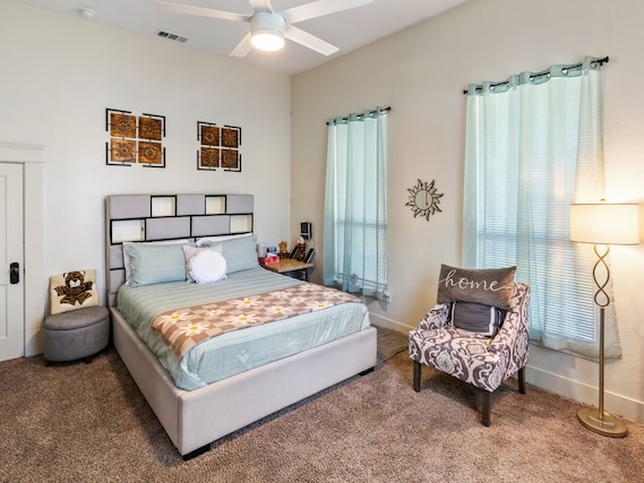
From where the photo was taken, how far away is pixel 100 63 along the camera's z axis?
12.2ft

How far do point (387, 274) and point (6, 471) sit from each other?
134 inches

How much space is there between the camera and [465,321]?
114 inches

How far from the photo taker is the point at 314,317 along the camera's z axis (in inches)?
110

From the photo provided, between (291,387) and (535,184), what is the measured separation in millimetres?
2433

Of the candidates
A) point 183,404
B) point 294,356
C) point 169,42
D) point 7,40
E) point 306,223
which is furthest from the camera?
point 306,223

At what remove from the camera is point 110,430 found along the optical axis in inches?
93.4

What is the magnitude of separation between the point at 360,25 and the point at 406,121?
3.52 ft

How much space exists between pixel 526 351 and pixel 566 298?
50cm

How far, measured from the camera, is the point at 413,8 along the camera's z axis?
11.1 ft

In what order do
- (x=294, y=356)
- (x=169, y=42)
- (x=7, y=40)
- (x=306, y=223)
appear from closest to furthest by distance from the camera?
(x=294, y=356), (x=7, y=40), (x=169, y=42), (x=306, y=223)

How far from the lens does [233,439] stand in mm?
2318

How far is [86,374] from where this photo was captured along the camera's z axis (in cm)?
311

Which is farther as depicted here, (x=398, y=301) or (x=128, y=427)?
(x=398, y=301)

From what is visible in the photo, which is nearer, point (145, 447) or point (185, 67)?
point (145, 447)

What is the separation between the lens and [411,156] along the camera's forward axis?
12.6 feet

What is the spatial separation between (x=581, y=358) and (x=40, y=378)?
4.32m

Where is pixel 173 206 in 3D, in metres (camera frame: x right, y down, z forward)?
(-1.72, -0.41, 4.24)

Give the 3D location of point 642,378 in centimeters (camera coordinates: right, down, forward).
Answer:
(218, 93, 251)

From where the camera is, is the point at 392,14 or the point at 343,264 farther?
the point at 343,264

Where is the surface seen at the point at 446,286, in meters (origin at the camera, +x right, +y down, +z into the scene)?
(1.04, 0.38, 3.06)

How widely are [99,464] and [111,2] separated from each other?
368cm

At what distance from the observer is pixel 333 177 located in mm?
4622
